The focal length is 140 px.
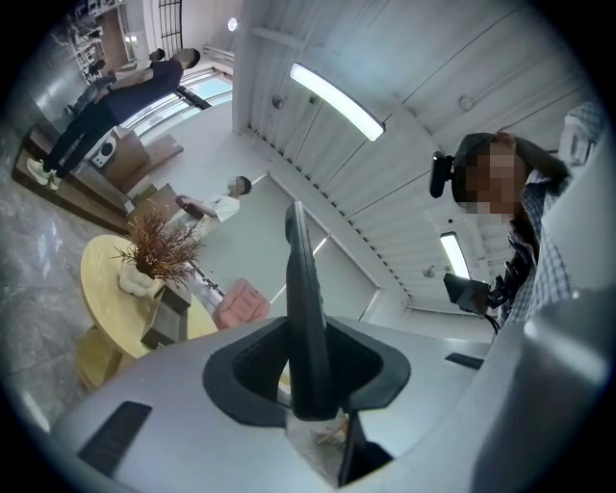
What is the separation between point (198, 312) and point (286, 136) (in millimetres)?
2707

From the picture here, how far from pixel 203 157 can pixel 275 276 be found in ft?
8.424

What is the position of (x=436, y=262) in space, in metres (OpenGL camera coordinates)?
(2.150, -0.272, -1.908)

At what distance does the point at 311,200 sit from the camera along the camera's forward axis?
8.713ft

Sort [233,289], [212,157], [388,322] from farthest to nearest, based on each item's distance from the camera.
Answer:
[388,322] → [212,157] → [233,289]

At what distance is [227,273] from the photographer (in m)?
2.143

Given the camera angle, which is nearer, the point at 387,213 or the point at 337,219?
the point at 387,213

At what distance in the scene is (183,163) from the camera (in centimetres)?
194.7

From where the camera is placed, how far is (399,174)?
4.852ft

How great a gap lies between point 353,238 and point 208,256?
2625 millimetres

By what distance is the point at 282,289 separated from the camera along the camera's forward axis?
2.422 m

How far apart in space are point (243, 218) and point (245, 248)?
0.551 meters

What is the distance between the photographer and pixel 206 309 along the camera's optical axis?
1702 mm

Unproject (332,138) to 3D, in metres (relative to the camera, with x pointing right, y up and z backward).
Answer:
(0.368, 1.463, -1.695)

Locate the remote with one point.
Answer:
[302, 318]

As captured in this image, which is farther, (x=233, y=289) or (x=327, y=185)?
(x=327, y=185)

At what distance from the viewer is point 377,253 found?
2.834 m

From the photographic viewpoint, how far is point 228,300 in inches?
63.89
